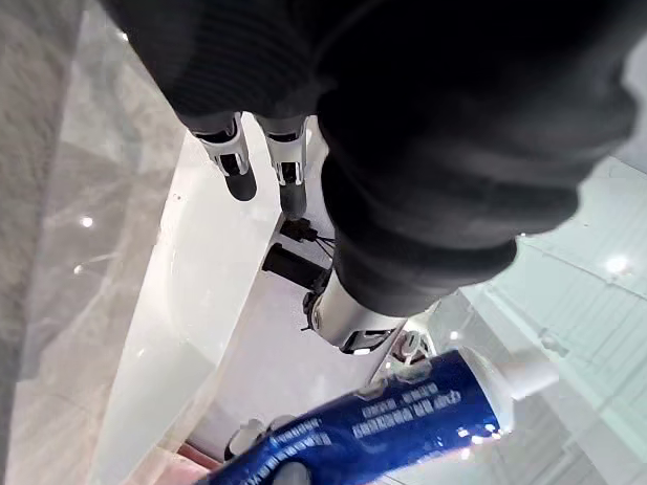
The z-distance from the camera to the tube located at (x=376, y=423) is 11.1 cm.
The z-distance from the camera to the spot at (x=21, y=185) is 11.4 cm.
The z-distance from the camera to the spot at (x=340, y=320) is 10.3 cm.
